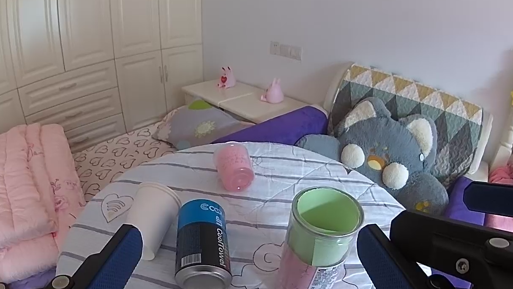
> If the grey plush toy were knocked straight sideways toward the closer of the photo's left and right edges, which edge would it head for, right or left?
right
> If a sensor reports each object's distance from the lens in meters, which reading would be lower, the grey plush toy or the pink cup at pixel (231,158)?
the pink cup
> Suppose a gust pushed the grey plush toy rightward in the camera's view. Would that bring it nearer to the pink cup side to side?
no
